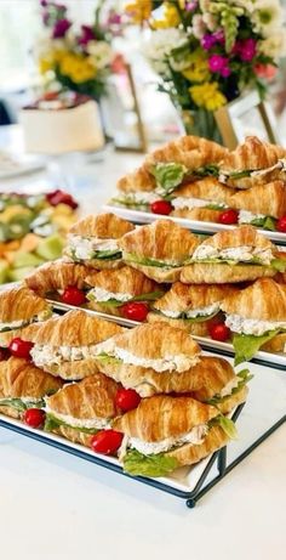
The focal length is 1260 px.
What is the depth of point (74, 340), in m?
1.335
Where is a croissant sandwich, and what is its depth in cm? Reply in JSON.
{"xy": [170, 434], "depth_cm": 122.3}
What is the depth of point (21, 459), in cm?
136.5
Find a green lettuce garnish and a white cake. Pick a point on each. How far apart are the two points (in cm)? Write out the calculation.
Green lettuce garnish: pixel (148, 464), depth: about 121.7 cm
White cake: pixel (62, 126), depth: about 235.6 cm
Difference across the image: about 49.1 cm
Depth difference = 235.6 - 121.7 = 113.9 cm
Distance = sqrt(difference across the image^2 + depth difference^2) = sqrt(49.1^2 + 113.9^2) = 124.0 cm
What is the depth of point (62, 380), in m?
1.352
